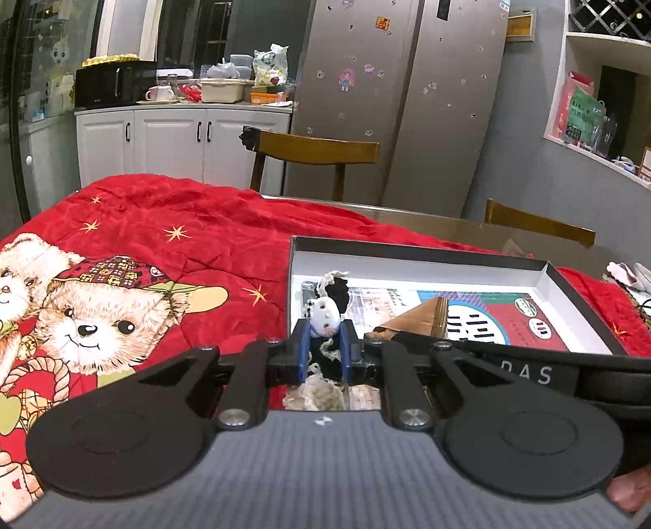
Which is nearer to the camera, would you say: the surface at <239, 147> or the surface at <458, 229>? The surface at <458, 229> is closer.
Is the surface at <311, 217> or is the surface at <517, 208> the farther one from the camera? The surface at <517, 208> is further away.
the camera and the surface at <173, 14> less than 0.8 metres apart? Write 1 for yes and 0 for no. 0
